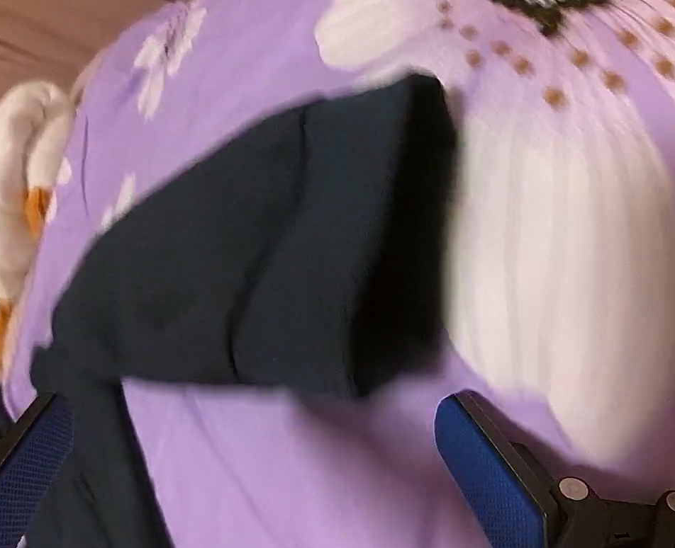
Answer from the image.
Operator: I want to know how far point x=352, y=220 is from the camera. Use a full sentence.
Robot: The picture puts point x=352, y=220 at a depth of 12.9 centimeters.
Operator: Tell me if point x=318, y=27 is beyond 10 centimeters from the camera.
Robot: yes
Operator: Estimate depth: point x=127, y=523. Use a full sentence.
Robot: The picture puts point x=127, y=523 at a depth of 23.0 centimeters.
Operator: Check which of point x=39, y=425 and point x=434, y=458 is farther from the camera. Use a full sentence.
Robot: Of point x=39, y=425 and point x=434, y=458, the one farther from the camera is point x=434, y=458.
